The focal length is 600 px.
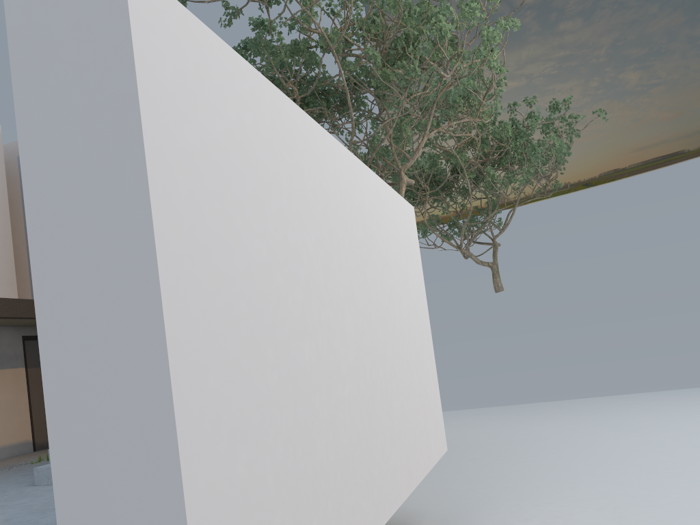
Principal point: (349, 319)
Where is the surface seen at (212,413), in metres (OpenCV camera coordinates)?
(-0.45, 0.31, 1.99)

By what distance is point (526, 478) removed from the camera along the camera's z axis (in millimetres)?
6863

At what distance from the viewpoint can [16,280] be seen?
1142cm

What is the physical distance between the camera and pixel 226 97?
2.41m

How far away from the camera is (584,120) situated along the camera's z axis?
1739 cm

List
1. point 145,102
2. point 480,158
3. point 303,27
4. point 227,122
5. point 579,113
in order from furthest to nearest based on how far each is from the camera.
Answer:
1. point 579,113
2. point 480,158
3. point 303,27
4. point 227,122
5. point 145,102

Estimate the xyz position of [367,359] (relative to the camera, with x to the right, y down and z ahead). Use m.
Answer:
(0.11, 0.24, 3.71)

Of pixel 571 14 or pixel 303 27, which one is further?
pixel 571 14

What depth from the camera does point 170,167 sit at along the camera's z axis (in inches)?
77.3

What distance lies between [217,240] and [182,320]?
1.31 ft

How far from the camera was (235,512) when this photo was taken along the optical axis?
2040 mm

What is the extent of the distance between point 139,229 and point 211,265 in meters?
0.33

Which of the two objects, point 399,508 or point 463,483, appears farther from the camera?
point 463,483

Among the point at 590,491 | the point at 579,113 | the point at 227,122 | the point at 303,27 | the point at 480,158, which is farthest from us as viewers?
the point at 579,113

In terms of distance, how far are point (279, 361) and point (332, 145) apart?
1674 mm

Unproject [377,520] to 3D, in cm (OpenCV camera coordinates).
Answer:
(15, 115, 345)

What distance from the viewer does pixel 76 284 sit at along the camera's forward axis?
1.92 meters

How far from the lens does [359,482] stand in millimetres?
3264

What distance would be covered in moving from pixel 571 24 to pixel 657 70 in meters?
2.99

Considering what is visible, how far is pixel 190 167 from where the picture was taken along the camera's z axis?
208 cm

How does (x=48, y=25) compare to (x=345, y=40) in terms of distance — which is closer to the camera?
(x=48, y=25)

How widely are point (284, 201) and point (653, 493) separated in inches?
189

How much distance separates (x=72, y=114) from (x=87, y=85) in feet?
0.34
